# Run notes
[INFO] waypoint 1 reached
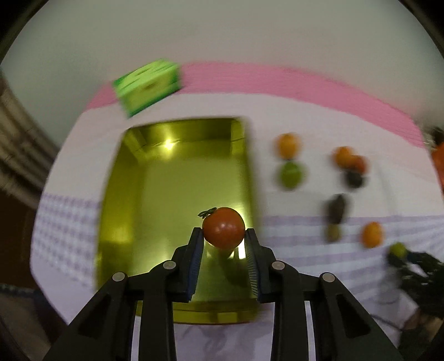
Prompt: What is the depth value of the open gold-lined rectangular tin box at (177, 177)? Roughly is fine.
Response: approx. 23 cm

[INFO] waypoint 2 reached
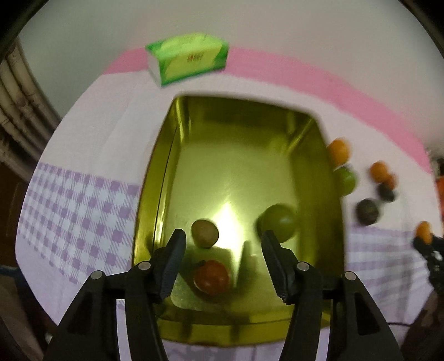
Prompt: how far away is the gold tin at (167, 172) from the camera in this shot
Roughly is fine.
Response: approx. 18 cm

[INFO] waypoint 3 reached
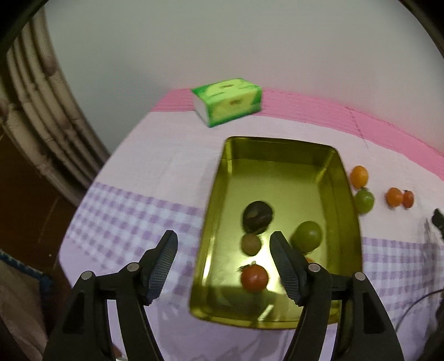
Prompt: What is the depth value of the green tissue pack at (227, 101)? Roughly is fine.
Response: approx. 31 cm

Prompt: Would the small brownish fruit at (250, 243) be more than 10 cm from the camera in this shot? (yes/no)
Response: yes

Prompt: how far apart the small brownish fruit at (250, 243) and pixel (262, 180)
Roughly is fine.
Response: approx. 10 cm

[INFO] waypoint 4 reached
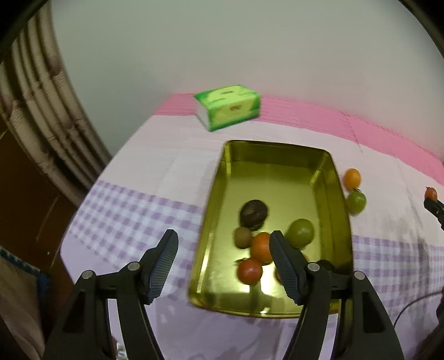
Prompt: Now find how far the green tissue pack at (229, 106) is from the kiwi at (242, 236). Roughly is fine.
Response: approx. 26 cm

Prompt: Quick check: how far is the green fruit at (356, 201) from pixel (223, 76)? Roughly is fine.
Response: approx. 47 cm

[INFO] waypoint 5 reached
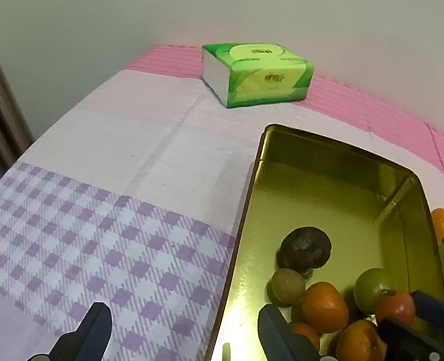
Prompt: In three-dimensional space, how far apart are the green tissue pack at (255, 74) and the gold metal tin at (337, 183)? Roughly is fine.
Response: approx. 16 cm

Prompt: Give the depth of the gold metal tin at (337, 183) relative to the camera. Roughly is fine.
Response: approx. 28 cm

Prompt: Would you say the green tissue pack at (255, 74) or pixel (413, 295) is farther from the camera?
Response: the green tissue pack at (255, 74)

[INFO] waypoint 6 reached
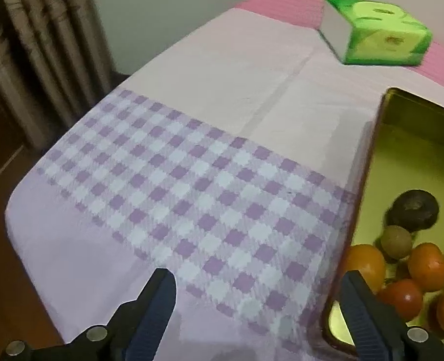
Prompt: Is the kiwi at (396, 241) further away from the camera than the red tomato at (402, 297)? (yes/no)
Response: yes

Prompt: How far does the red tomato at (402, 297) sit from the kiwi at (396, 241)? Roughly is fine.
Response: approx. 4 cm

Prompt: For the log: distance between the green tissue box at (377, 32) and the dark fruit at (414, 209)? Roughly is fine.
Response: approx. 23 cm

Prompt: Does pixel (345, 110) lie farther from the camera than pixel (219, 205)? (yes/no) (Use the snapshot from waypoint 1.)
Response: yes

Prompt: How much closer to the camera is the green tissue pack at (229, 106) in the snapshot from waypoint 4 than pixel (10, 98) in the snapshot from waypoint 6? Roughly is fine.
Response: 41 cm

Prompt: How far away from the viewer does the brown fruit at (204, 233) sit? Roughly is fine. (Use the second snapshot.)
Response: approx. 14 cm

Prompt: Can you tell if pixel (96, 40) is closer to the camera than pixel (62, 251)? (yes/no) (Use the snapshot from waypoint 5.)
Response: no

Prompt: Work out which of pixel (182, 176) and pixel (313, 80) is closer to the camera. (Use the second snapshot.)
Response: pixel (182, 176)

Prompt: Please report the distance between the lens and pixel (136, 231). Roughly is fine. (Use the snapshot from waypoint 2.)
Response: approx. 11 cm

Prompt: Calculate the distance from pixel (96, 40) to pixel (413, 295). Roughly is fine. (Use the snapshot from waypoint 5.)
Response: approx. 73 cm

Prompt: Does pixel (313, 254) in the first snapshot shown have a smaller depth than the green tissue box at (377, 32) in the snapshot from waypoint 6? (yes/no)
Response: yes

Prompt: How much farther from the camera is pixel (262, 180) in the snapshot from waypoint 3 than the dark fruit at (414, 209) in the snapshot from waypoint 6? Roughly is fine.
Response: 5 cm

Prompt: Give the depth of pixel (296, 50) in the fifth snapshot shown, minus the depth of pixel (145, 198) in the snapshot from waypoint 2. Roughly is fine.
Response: 34 cm

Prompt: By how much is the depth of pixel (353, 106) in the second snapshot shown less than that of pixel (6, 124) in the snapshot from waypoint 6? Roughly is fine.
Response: 65 cm

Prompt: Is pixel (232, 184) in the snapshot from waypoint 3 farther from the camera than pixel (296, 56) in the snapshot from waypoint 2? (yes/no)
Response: no

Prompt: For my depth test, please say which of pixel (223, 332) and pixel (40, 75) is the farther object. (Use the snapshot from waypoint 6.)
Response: pixel (40, 75)

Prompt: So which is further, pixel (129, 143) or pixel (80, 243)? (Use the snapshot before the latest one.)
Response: pixel (129, 143)

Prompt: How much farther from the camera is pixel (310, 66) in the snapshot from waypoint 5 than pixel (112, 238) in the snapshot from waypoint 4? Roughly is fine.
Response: 13 cm

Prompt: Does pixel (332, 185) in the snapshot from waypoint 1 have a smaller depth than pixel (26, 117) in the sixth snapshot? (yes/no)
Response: yes

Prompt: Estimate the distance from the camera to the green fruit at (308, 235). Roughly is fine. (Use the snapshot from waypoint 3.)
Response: approx. 17 cm

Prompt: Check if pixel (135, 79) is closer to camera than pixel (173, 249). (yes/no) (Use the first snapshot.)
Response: no

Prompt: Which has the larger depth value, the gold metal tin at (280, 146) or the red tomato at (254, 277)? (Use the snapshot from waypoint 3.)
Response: the gold metal tin

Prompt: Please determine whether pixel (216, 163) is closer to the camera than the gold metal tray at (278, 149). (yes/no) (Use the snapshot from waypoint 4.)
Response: no

